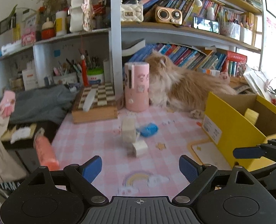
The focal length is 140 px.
What distance is the yellow cardboard box seen at 231,132 from the camera at? A rough figure will do.
Answer:
Roughly 27 centimetres.
Compared to the point at 208,186, how much farther from the lens is the pink cylinder seen at 137,86? A rough figure will do.
Answer:
Roughly 38 centimetres.
Could you estimate how far the checkered wooden box seen at 95,103 is from the camera? A rough figure will do.
Answer:
Roughly 45 centimetres.
Tell me the distance from the viewpoint to the beige block seen at 128,130. A rough figure will do.
Answer:
Roughly 30 centimetres.
Could you estimate how far the fluffy orange cat seen at 184,88 is from the camera? A rough figure will do.
Answer:
Roughly 50 centimetres.
I want to know how far the orange-pink tube seen at 44,151 is from the camera. A rough figure will do.
Answer:
Roughly 26 centimetres.
how far away is the pink checked desk mat seen at 101,144 from the camera in this shot
A rough figure will do.
Answer:
Roughly 34 centimetres.
